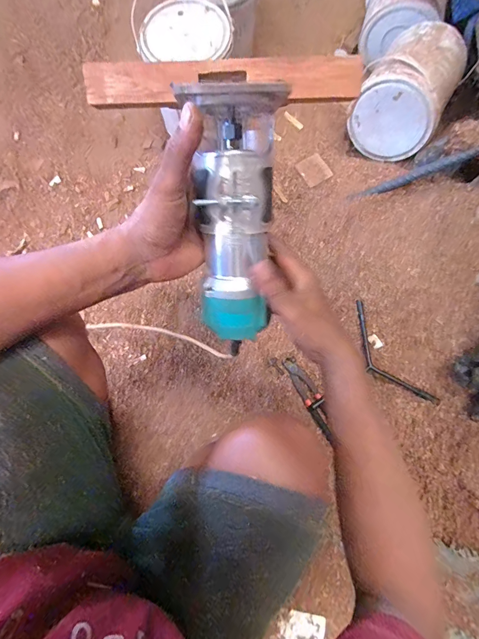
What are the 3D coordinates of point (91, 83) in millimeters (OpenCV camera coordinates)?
(-129, -206, 278)

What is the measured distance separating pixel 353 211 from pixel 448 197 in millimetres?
186

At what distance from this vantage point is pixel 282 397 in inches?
26.39

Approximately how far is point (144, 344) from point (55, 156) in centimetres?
55.5

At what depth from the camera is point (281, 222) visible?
758 mm

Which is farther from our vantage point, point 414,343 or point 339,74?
point 414,343

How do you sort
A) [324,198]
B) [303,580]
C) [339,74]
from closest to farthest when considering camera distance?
[339,74], [303,580], [324,198]

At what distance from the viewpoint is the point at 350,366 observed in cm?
31.2

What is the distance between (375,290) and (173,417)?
0.507 metres

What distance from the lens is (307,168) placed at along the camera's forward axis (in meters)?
0.783

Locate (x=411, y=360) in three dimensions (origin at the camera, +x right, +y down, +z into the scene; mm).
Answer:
(362, 87, 672)

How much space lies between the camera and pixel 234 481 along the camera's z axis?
0.251 m

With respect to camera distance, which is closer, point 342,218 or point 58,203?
point 342,218

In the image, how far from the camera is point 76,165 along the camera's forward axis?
81.5 cm

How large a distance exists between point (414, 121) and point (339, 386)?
0.636m

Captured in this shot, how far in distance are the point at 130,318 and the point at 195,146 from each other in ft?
1.761

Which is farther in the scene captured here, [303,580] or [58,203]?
[58,203]

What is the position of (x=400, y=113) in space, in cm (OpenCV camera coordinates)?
(33.4, -42.6, 66.1)

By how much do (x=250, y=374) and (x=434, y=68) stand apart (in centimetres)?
70.5

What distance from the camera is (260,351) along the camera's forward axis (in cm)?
68.8

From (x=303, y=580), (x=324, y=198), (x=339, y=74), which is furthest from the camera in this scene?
(x=324, y=198)

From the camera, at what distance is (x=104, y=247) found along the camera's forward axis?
0.851ft

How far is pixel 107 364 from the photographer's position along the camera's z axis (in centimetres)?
68.9
